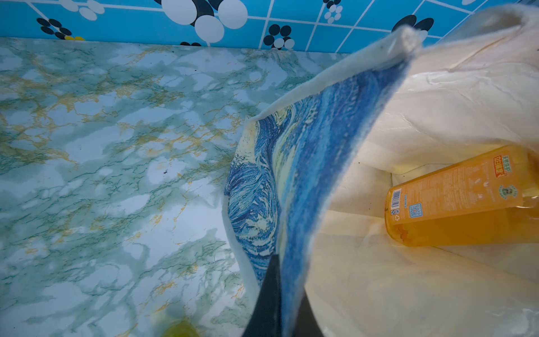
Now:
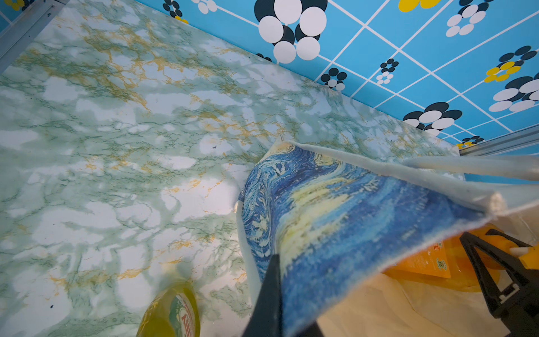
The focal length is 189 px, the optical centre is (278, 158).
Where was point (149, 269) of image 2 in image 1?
[137, 326]
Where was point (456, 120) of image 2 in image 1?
[429, 30]
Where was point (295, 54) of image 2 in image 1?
[222, 26]
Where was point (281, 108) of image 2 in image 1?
[228, 96]
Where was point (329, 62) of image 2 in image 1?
[264, 20]
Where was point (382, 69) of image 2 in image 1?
[327, 4]
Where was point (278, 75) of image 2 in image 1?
[214, 59]
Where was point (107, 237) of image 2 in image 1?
[79, 315]
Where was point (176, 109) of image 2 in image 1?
[106, 147]
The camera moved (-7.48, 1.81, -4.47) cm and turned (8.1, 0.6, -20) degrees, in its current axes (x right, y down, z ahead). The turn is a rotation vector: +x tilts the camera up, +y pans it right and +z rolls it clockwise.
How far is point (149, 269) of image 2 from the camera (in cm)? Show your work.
In image 1: (137, 326)
Lens distortion: small, but non-square pixels can throw off triangulation
Estimated depth: about 27.0 cm
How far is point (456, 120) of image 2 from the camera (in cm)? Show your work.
In image 1: (429, 30)
Lens distortion: small, but non-square pixels can throw off triangulation
Estimated depth: about 58.3 cm
